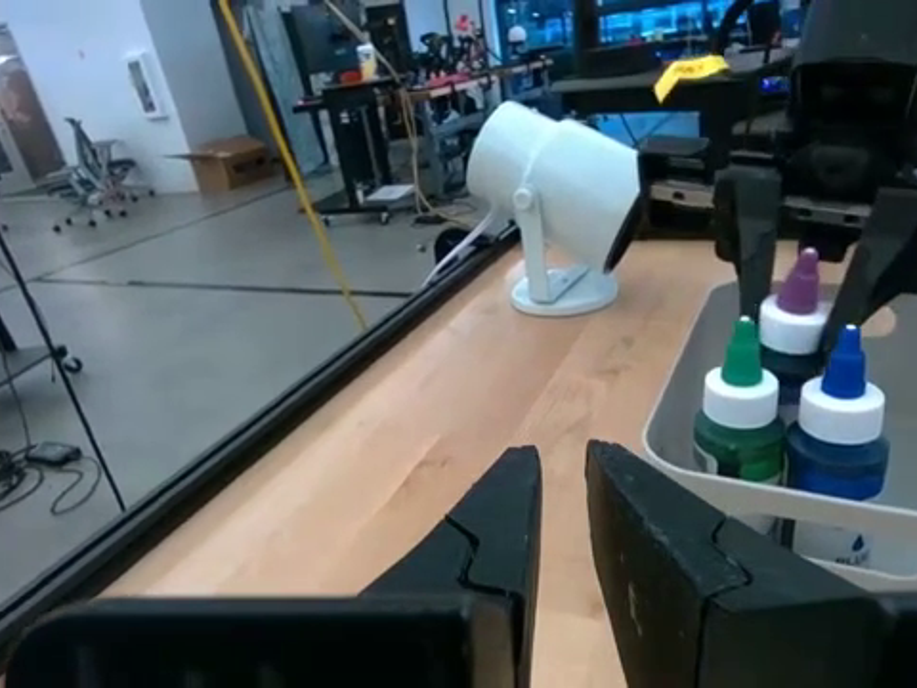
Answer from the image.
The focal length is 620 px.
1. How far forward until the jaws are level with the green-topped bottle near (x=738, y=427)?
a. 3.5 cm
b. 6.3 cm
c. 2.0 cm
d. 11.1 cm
d
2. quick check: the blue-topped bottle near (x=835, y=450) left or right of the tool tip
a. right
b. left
a
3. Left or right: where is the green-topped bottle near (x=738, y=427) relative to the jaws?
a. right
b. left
a
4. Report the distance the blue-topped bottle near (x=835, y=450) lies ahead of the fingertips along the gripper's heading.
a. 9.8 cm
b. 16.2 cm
a
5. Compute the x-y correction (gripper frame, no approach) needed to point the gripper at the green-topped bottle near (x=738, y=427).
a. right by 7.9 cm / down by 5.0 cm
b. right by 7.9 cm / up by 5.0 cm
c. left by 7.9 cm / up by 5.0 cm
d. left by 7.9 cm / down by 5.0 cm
a
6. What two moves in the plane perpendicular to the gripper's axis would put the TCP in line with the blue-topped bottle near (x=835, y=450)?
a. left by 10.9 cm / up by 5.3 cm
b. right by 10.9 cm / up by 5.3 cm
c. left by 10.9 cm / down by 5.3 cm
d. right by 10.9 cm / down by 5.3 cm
d
